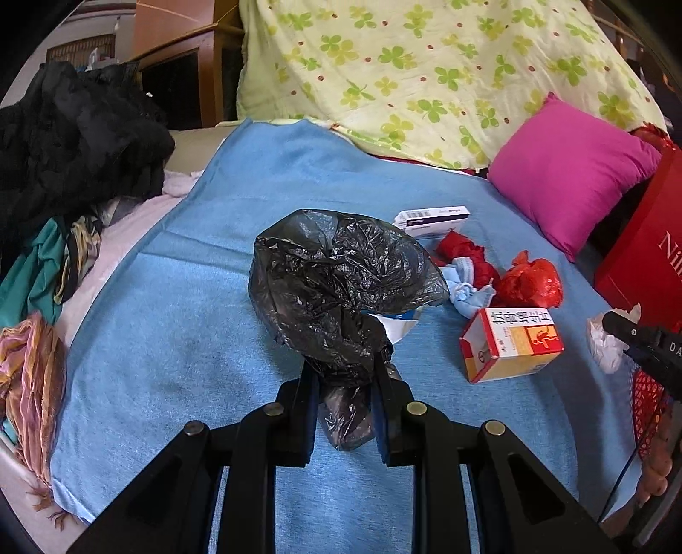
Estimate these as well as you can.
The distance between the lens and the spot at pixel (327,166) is 496 mm.
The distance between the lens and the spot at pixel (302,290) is 104 mm.
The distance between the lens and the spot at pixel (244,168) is 464 mm.
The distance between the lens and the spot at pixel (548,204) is 380 mm.
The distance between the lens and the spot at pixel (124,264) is 268 mm.
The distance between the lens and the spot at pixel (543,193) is 387 mm.
